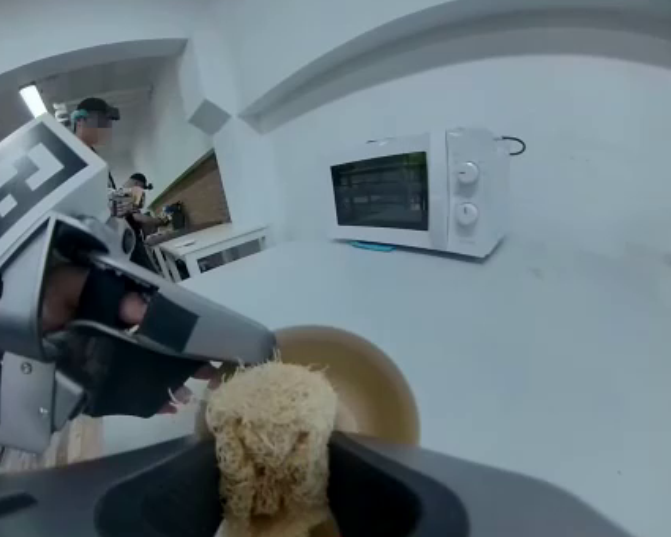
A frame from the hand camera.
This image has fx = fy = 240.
the spot at pixel [458, 272]/the spot at pixel [291, 223] farther from lens: the spot at pixel [291, 223]
line length the spot at pixel [458, 272] to the spot at pixel [346, 207]: 344mm
estimated depth of the spot at pixel [168, 324]: 87mm
depth of the spot at pixel [346, 207]: 673mm
